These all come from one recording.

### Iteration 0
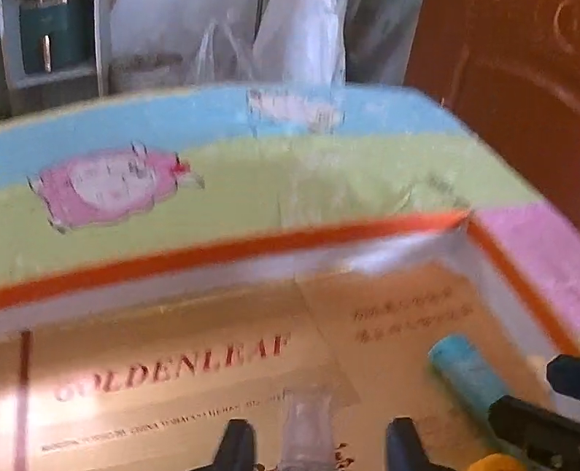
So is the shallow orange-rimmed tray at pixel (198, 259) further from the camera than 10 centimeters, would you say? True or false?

true

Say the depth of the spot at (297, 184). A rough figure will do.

around 32 centimeters

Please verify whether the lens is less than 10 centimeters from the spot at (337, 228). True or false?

false


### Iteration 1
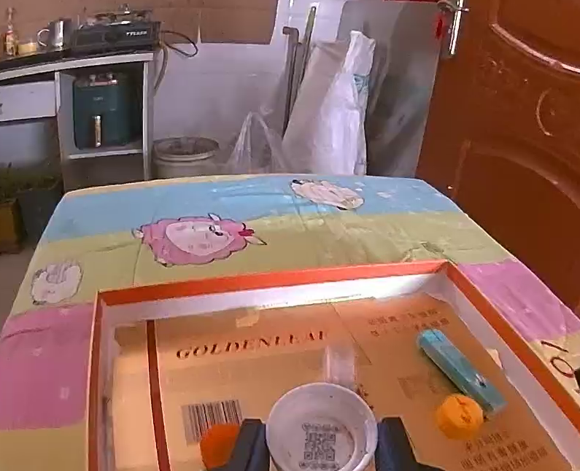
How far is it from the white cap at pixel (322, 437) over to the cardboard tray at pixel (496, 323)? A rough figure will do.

around 26 centimeters

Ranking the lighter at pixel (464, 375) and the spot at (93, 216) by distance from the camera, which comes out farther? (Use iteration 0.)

the spot at (93, 216)

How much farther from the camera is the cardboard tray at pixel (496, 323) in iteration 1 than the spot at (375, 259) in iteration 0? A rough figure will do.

7 centimeters

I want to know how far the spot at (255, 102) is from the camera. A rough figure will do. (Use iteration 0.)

around 44 centimeters

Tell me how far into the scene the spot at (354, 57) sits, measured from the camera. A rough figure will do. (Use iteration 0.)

around 146 centimeters

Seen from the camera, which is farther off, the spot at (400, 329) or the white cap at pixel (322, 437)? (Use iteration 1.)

the spot at (400, 329)

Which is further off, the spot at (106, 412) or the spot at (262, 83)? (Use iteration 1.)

the spot at (262, 83)

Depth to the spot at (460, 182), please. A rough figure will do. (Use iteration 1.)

around 97 centimeters

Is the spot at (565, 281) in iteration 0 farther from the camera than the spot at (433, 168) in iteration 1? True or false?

false

